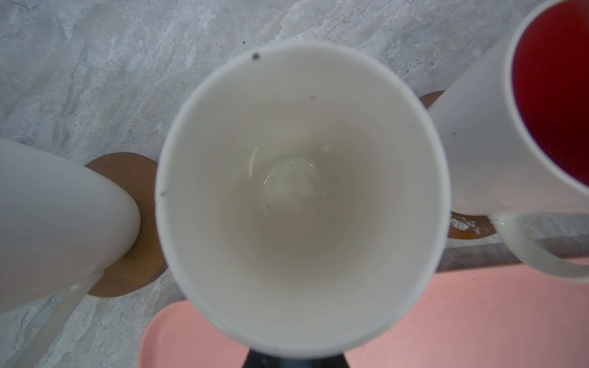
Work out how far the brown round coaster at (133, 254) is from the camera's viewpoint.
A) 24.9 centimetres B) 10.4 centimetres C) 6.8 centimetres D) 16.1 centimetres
D
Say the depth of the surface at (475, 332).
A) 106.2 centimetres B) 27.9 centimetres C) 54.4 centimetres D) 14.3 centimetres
D
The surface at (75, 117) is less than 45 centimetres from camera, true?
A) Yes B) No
A
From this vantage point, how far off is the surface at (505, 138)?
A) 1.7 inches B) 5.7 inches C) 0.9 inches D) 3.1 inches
D
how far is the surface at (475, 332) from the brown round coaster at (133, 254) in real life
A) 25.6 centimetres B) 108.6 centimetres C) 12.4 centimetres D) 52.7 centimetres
A
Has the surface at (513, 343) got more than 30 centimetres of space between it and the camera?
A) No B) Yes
A
